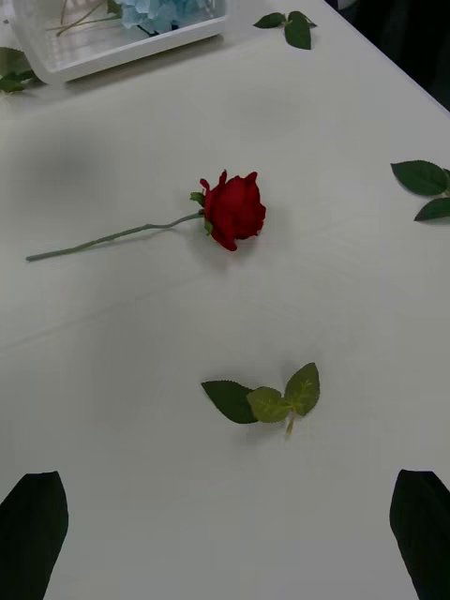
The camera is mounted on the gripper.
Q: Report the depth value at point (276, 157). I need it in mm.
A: 512 millimeters
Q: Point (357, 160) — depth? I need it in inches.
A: 19 inches
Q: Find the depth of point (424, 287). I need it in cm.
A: 40 centimeters
